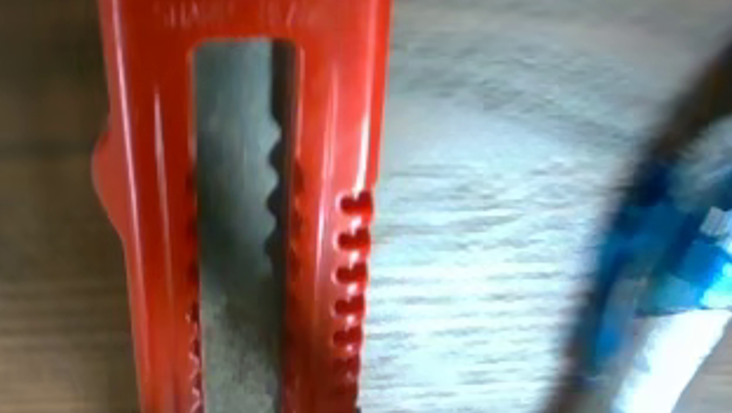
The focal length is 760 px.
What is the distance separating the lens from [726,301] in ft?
0.341

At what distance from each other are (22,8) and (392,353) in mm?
68

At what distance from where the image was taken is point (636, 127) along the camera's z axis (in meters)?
0.100

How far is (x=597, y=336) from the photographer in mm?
114

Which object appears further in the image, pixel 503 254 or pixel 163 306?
pixel 503 254

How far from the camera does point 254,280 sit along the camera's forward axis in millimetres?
75

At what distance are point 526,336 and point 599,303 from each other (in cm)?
1.1

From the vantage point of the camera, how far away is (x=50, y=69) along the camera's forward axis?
0.079 metres

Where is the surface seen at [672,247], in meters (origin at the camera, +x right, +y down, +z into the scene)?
(0.038, 0.005, 0.103)

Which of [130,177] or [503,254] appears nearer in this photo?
[130,177]

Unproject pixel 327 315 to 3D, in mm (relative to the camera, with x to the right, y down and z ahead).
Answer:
(-4, 11, 75)

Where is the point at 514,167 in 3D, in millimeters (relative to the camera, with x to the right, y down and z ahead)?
(18, -5, 99)

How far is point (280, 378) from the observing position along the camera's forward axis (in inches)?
3.16

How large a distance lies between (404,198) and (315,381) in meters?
0.029

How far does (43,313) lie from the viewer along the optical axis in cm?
9.5

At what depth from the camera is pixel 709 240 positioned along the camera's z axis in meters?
0.101

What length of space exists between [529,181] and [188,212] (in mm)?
48

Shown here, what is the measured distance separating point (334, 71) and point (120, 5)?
0.019 metres

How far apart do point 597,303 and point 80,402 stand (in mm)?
74

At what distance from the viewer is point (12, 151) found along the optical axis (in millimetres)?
83
